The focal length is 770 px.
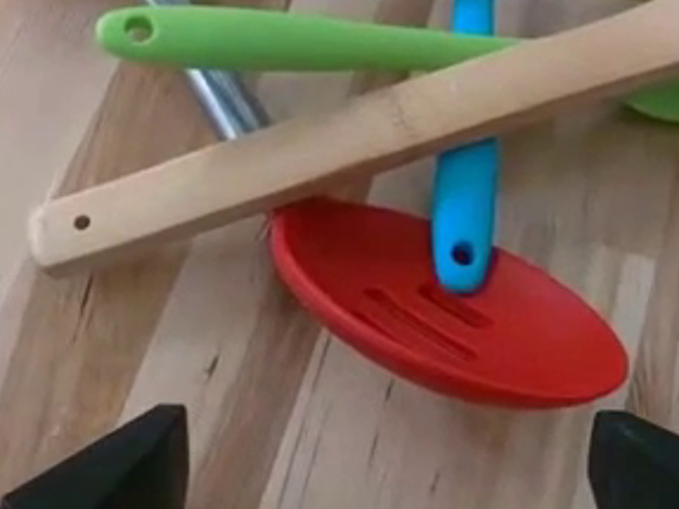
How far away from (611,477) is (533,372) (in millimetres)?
75

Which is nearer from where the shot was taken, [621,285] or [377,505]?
[377,505]

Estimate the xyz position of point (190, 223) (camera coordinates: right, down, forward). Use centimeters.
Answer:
(-4.0, -0.8, 20.7)

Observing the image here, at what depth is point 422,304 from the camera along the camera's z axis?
0.206 m

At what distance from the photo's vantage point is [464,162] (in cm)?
22.1

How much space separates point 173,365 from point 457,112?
4.12 inches

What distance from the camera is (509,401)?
0.539ft

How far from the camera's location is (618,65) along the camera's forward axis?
8.46 inches

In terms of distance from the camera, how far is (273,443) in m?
0.206

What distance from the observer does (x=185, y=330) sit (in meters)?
0.216

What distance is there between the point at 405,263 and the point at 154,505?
13.5cm

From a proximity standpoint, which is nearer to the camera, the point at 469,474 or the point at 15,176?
the point at 469,474

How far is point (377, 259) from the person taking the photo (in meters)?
0.214

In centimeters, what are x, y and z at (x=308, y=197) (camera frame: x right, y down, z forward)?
(-0.9, -1.5, 21.4)

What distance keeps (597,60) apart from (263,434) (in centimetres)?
13.7

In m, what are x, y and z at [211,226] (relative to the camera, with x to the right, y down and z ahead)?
(-0.035, -0.007, 0.211)

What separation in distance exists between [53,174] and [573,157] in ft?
0.522

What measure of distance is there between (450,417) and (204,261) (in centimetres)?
8.3

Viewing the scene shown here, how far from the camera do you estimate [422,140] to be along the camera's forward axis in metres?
0.210

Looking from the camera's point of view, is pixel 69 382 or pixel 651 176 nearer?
pixel 69 382

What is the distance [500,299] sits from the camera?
0.685 feet
